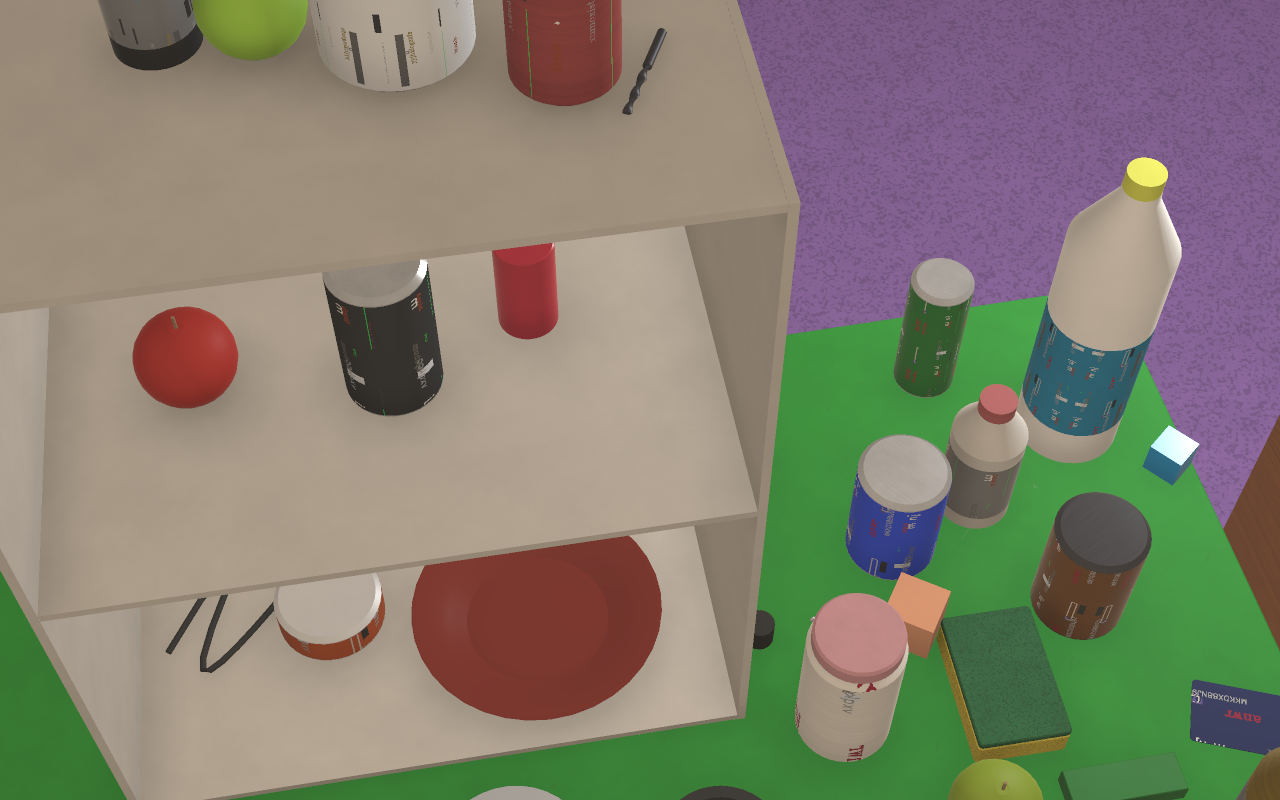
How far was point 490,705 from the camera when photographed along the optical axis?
134.2 cm

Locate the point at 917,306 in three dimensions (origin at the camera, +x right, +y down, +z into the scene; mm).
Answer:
(232, -78, 1464)

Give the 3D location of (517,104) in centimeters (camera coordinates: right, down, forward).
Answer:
(-6.6, -16.0, 94.5)

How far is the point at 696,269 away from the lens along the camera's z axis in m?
1.25

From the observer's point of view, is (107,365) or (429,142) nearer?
(429,142)

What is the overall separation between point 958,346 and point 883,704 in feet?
1.21

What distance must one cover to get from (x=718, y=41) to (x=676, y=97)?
0.05 meters

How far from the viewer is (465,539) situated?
1.12 meters

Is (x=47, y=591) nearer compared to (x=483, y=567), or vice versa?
(x=47, y=591)

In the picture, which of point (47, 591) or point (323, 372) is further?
point (323, 372)

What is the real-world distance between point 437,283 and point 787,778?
46.0cm

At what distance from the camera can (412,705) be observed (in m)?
1.36

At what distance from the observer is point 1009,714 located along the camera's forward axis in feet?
4.37

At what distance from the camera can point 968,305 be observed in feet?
4.80

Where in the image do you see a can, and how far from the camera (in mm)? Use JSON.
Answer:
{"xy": [897, 506], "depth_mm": 1354}

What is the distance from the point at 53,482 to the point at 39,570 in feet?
0.22

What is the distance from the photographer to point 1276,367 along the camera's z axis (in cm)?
255.1

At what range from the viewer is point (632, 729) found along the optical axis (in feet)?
4.43
